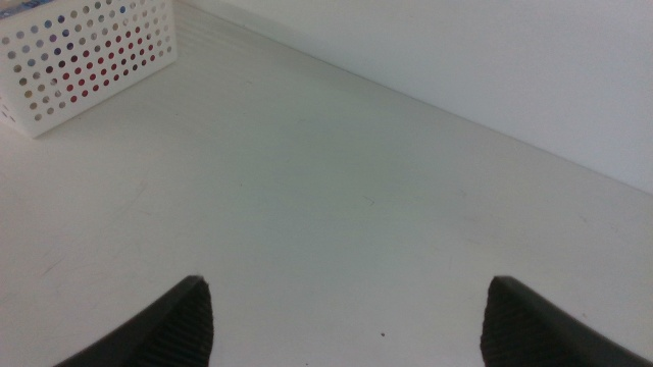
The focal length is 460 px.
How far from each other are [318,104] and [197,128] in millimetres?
167

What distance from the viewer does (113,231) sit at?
1.549ft

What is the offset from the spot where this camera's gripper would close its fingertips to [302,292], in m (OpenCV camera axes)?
(-0.029, 0.070, 0.312)

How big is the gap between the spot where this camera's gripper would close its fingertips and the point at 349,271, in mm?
334

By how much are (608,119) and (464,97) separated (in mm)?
169

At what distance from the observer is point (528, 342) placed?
0.314 feet

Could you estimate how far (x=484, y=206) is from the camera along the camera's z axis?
51.6cm

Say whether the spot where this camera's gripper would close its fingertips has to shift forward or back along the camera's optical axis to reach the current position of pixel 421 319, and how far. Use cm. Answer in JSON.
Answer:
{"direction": "forward", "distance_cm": 29.6}

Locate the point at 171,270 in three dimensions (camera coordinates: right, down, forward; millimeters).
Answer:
(-147, 83, 441)

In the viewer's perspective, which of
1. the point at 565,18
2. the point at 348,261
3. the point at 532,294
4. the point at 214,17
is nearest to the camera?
the point at 532,294

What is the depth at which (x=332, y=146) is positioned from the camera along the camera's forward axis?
579mm

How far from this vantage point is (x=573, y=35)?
495 millimetres

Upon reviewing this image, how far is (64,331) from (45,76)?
29.1 centimetres

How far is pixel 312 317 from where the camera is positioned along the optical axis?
1.352 ft

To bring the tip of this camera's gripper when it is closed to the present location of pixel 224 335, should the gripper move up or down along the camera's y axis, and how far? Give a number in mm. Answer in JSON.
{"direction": "down", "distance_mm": 99}

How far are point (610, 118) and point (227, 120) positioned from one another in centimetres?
45.9

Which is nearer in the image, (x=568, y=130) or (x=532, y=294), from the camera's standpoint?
(x=532, y=294)

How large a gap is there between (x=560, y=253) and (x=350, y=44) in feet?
1.305

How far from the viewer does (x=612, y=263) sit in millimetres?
467

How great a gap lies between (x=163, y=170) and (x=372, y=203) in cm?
24.4

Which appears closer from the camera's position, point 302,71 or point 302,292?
point 302,292

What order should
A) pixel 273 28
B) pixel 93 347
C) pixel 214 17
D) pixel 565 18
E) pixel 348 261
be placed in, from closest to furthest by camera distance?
pixel 93 347 → pixel 348 261 → pixel 565 18 → pixel 273 28 → pixel 214 17

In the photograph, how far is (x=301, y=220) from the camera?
19.33 inches

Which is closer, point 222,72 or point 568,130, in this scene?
point 568,130

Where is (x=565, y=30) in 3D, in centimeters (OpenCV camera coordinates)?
(25.6, -16.4, 49.7)

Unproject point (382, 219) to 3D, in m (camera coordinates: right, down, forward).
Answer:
(0.060, 0.039, 0.496)

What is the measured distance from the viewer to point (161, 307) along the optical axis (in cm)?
9.6
